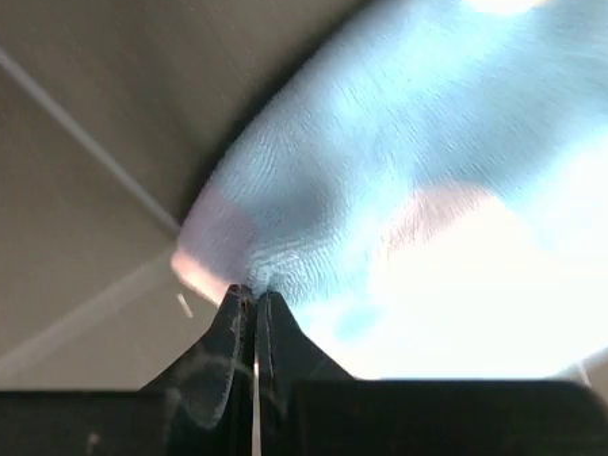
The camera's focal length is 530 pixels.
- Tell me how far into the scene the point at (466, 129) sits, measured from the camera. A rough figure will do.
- 7 in.
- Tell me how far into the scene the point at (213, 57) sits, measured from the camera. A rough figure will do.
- 6 in.
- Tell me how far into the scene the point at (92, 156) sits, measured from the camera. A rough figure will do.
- 6 in.
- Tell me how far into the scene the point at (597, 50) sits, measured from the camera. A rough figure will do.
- 6 in.
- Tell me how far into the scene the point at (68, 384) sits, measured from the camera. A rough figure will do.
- 8 in.
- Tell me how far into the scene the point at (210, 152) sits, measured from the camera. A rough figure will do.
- 7 in.
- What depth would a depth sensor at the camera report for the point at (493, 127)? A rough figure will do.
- 7 in.
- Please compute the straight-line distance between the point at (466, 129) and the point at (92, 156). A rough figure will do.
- 5 in.
